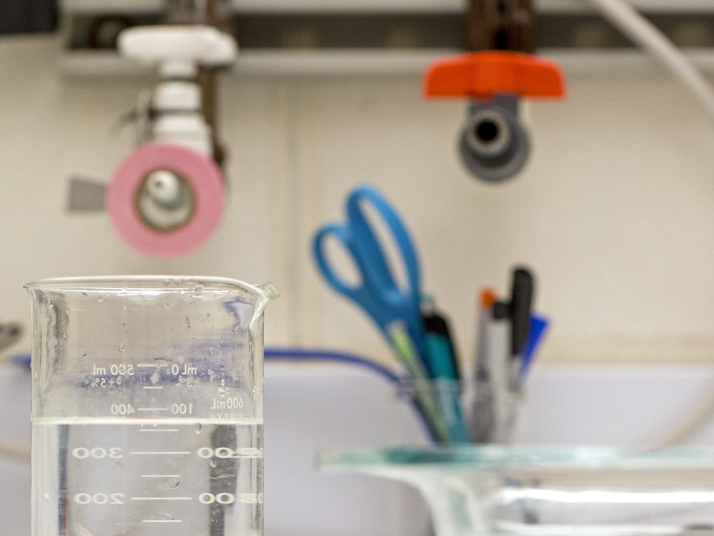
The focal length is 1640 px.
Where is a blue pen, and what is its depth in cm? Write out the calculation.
Pixel: (532, 344)
Edge pixels: (520, 385), (541, 315)
Size in the image = √((541 - 520)² + (385 - 315)²) = 73 px
Real size ≈ 4.2 cm
Depth = focal length · real size / size in the image = 1640 · 4.2 / 73 = 94.4 cm
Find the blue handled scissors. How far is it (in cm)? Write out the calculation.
Pixel: (375, 264)
Edge pixels: (346, 199), (418, 352)
Size in the image = √((418 - 346)² + (352 - 199)²) = 169 px
Real size ≈ 9.6 cm
Depth = focal length · real size / size in the image = 1640 · 9.6 / 169 = 93.2 cm
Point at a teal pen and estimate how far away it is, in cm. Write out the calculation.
Pixel: (446, 383)
Edge pixels: (426, 318), (462, 443)
Size in the image = √((462 - 426)² + (443 - 318)²) = 130 px
Real size ≈ 7.2 cm
Depth = focal length · real size / size in the image = 1640 · 7.2 / 130 = 90.8 cm
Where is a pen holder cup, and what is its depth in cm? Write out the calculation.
Pixel: (463, 410)
Edge pixels: (400, 396), (514, 420)
Size in the image = √((514 - 400)² + (420 - 396)²) = 116 px
Real size ≈ 6.4 cm
Depth = focal length · real size / size in the image = 1640 · 6.4 / 116 = 90.5 cm
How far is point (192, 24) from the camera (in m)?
0.95
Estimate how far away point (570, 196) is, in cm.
102.4
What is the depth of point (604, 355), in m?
1.02
